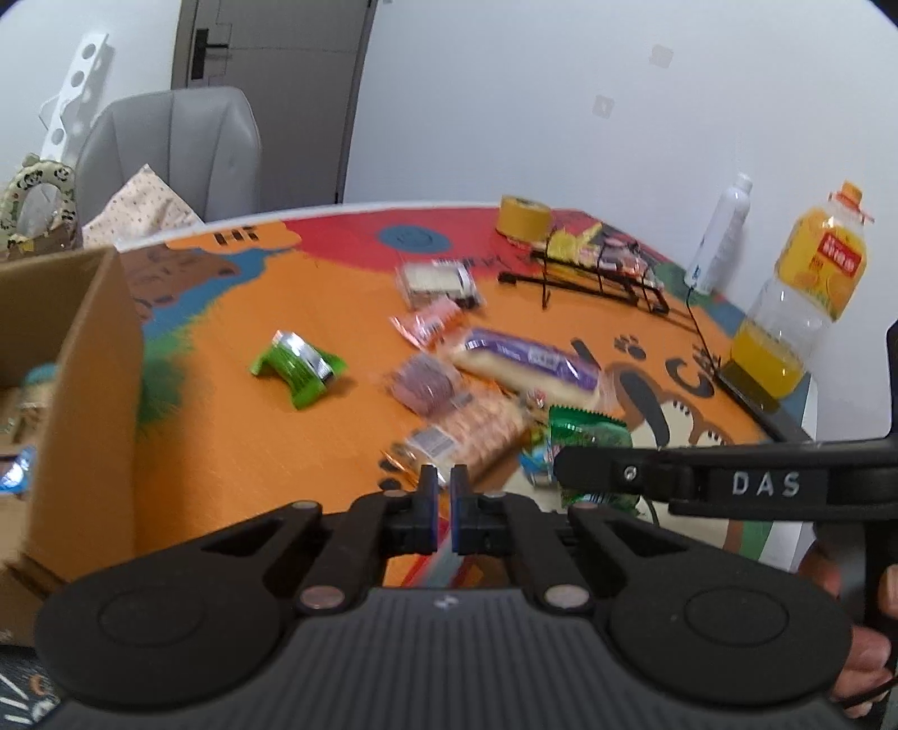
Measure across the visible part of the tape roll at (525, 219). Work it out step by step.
True size ≈ 7.9 cm
Edge pixels: (497, 216), (550, 226)
Size in pixels = √((550 − 497)² + (226 − 216)²) = 54 px
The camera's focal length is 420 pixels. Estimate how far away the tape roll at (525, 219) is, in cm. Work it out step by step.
Depth = focal length × true size / size in pixels = 420 × 7.9 / 54 = 61.4 cm
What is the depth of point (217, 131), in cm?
75.5
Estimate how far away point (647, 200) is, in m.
0.791
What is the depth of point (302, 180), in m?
1.821
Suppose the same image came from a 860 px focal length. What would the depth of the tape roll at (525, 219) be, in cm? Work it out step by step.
Depth = focal length × true size / size in pixels = 860 × 7.9 / 54 = 125.8 cm
